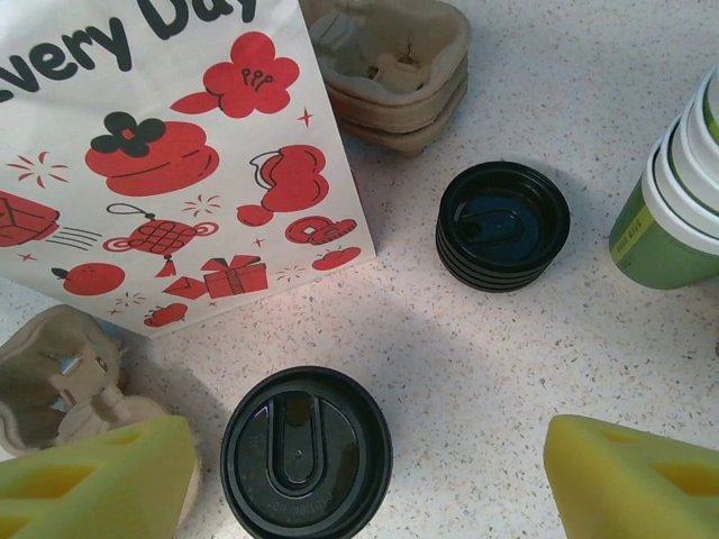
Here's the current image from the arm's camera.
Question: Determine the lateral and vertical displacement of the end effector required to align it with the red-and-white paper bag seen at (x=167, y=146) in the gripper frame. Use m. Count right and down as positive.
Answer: -0.092, -0.035

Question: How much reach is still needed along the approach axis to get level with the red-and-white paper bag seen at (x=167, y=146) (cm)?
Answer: 14.0

